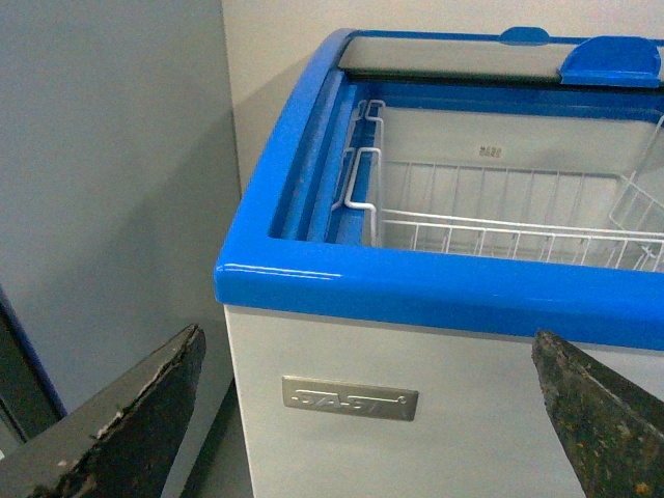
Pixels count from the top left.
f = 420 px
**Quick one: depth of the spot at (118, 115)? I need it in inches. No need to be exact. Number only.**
19

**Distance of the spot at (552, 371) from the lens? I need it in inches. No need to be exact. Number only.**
4

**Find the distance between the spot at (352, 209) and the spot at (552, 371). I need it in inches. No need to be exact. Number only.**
8

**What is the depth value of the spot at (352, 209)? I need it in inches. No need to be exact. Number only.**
12

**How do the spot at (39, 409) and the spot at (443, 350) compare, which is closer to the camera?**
spot at (443, 350)

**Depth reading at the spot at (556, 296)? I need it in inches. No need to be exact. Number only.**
7

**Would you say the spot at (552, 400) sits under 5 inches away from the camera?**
Yes

